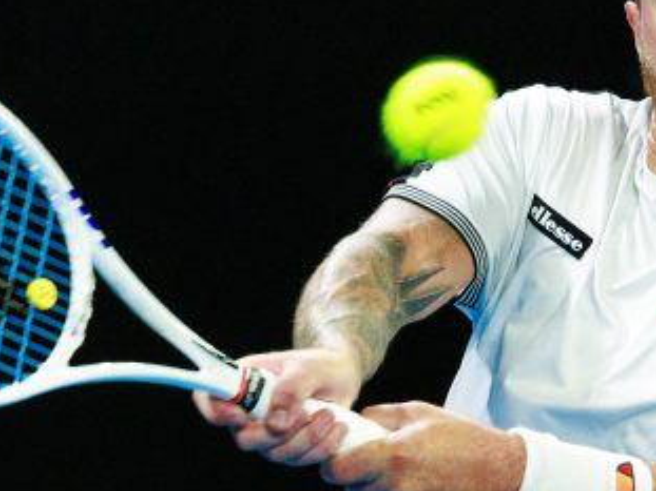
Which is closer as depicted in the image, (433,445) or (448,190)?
(433,445)

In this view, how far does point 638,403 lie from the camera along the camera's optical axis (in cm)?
591

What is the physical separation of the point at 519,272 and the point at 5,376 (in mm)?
1278

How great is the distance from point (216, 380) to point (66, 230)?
56 centimetres

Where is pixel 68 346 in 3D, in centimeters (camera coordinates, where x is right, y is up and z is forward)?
(-28, -11, 532)

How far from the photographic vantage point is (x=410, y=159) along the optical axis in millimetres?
6570

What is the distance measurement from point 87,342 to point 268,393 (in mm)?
3735

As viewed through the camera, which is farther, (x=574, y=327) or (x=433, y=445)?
(x=574, y=327)

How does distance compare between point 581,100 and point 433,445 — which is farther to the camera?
point 581,100

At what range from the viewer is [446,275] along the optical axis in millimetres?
6163

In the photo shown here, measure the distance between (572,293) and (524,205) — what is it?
21 cm

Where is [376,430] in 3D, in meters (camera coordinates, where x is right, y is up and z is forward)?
(0.05, -0.19, 4.91)

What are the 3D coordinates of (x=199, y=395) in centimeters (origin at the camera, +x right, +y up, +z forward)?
(-14, -16, 510)

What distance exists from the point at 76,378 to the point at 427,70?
1.51 meters

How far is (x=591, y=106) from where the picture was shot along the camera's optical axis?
6.55 metres

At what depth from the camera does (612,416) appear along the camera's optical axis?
19.5ft

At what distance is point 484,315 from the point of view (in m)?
6.32

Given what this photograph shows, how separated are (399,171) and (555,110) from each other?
94.1 inches

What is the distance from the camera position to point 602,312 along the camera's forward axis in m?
6.08

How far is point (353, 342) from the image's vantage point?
5.64m

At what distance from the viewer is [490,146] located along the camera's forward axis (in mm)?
6390
